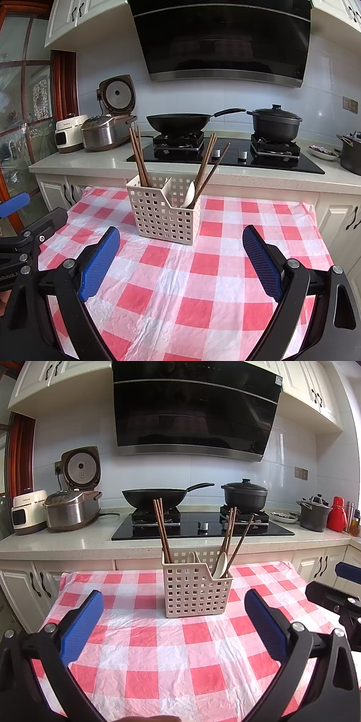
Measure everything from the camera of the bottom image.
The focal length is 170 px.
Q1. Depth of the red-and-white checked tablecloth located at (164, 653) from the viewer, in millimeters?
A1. approx. 279 millimeters

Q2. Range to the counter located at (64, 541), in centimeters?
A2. approx. 56.5 centimeters

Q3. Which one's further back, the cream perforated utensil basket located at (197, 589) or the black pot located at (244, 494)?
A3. the black pot

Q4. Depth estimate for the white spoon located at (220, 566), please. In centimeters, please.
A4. approx. 38.4 centimeters

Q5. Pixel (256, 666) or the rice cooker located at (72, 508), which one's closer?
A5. pixel (256, 666)

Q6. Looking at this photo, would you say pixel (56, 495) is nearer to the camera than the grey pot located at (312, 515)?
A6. yes

